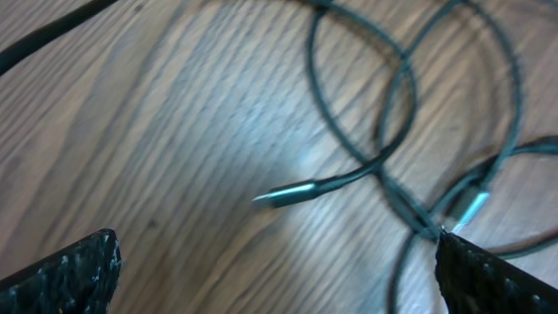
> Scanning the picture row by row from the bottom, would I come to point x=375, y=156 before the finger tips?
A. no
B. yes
A. no
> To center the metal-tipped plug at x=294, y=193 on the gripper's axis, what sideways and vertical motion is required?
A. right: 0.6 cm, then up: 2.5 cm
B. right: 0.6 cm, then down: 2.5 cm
B. right: 0.6 cm, then down: 2.5 cm
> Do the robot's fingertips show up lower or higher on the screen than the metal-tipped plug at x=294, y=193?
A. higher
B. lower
B. lower
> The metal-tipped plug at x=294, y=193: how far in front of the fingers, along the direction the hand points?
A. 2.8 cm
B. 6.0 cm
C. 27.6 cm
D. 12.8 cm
B. 6.0 cm
